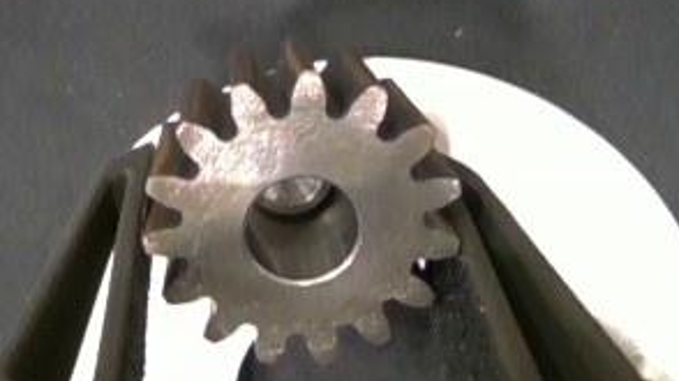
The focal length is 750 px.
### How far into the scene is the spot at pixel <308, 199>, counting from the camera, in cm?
12.1 centimeters

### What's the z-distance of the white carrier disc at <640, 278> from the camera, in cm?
15.2 centimeters

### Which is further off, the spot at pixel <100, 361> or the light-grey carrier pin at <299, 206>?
the light-grey carrier pin at <299, 206>

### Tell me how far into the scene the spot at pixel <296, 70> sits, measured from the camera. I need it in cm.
9.9 centimeters

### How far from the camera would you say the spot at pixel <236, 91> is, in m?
0.093 meters

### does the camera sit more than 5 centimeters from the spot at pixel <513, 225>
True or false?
true

